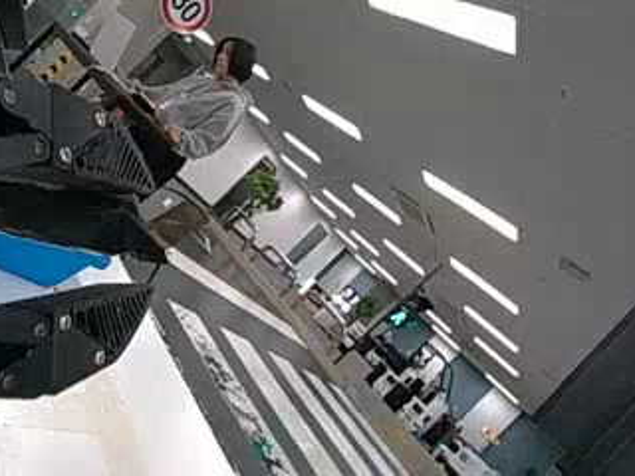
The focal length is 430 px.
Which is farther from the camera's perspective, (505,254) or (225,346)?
(505,254)

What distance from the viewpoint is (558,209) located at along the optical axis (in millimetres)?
3485

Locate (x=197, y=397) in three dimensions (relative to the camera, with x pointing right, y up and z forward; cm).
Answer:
(-70.1, -92.9, 246.2)

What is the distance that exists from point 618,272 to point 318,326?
14.682ft

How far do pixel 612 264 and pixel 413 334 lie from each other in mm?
4540

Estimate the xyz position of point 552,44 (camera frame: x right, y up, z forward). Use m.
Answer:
(1.258, 1.042, 2.377)

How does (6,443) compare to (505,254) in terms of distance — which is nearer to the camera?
(6,443)

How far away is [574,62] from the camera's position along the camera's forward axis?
2355 millimetres

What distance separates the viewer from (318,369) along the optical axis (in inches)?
243.72

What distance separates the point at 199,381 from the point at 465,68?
2.765 m

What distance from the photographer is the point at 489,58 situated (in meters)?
2.806

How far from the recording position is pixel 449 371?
785.1cm

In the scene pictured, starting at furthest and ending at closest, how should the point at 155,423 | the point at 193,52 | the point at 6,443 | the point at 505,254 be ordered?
the point at 193,52, the point at 505,254, the point at 155,423, the point at 6,443

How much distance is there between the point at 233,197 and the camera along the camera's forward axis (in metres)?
6.951

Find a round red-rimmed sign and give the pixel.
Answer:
(187, 8)

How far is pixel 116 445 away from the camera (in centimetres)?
40.2

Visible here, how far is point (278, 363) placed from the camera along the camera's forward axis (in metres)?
4.639

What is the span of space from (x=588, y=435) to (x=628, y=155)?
189.6 centimetres
